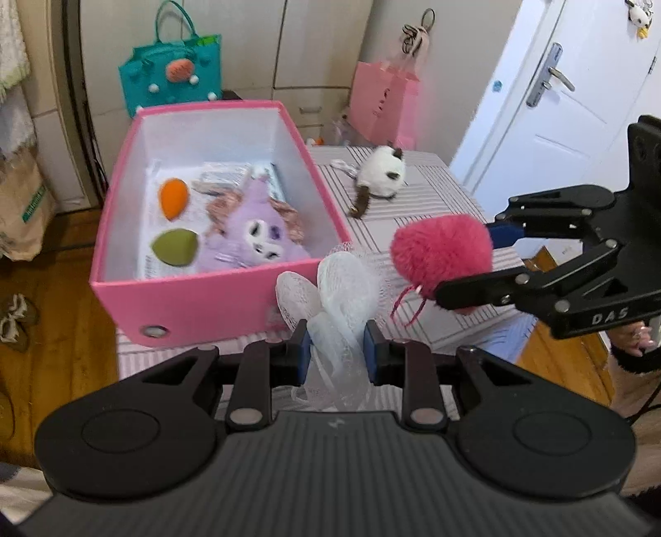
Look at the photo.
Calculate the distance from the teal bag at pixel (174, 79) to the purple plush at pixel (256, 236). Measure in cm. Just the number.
70.5
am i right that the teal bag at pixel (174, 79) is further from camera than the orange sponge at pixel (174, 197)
yep
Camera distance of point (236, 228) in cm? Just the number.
29.0
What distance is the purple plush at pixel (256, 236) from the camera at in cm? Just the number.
29.4
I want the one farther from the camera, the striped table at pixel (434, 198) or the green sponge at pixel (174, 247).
striped table
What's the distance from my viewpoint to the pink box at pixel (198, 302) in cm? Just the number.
21.4
